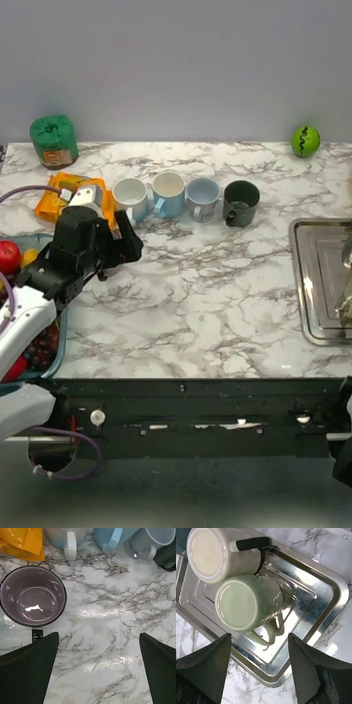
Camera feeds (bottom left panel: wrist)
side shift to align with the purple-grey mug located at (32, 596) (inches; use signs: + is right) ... -5.3
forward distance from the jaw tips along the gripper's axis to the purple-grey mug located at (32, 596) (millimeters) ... 129
